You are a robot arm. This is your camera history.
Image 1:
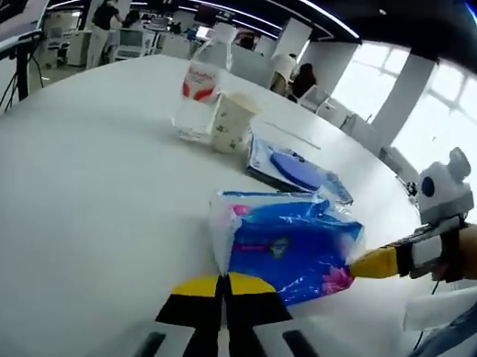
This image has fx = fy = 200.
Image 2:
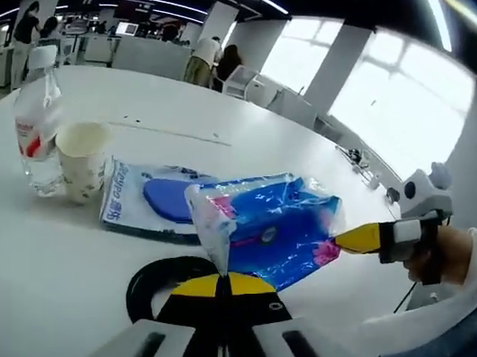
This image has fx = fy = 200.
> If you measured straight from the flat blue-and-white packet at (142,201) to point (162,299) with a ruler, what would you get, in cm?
12.4 cm
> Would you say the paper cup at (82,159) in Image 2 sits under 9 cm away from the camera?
No
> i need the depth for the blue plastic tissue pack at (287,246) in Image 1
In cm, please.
13.4 cm
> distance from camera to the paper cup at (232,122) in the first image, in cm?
25.9 cm
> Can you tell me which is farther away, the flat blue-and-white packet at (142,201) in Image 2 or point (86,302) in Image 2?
The flat blue-and-white packet at (142,201) in Image 2
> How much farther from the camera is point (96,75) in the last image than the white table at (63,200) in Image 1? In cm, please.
40.6 cm
